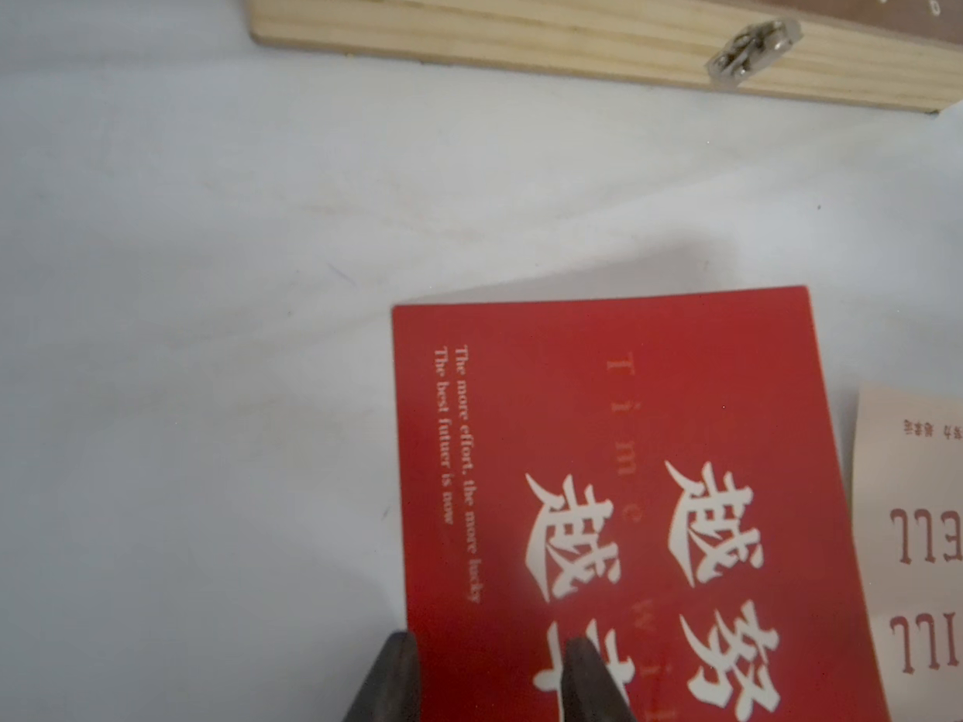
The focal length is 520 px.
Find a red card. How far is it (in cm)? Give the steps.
Pixel: (627, 505)
Opposite edges: (407, 589), (857, 568)
Span in the image = sqrt((857 - 407)**2 + (589 - 568)**2) = 450 px
Real span ~ 9.8 cm
Distance = focal length * real span / span in the image = 520 * 9.8 / 450 = 11.3 cm
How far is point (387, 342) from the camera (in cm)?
10.4
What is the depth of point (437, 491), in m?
0.101
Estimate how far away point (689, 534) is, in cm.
10.9
